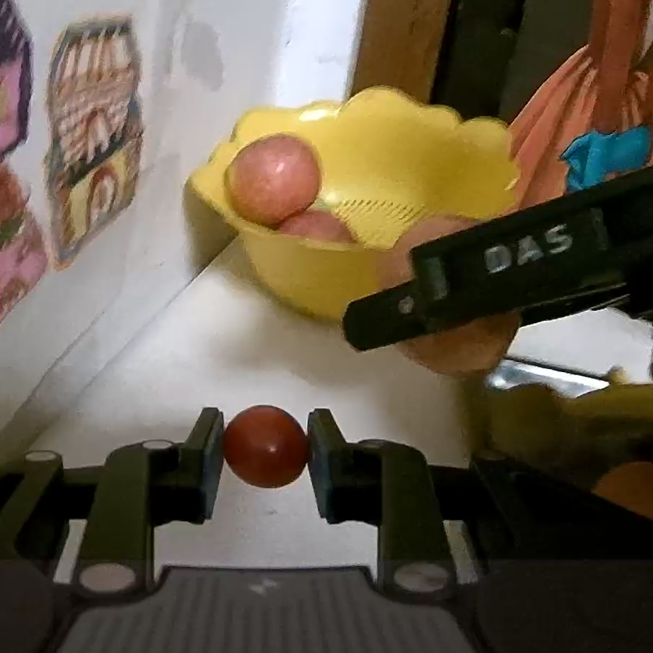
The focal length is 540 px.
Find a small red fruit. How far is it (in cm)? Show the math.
Position in the image: (266, 446)
Opposite edges: (265, 405), (265, 489)
Size in pixels = 489 − 405 = 84 px
True size ≈ 2.3 cm
Distance = focal length × true size ÷ size in pixels = 540 × 2.3 ÷ 84 = 14.8 cm
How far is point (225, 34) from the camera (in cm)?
33.4
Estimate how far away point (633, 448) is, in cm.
21.9
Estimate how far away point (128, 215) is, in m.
0.277
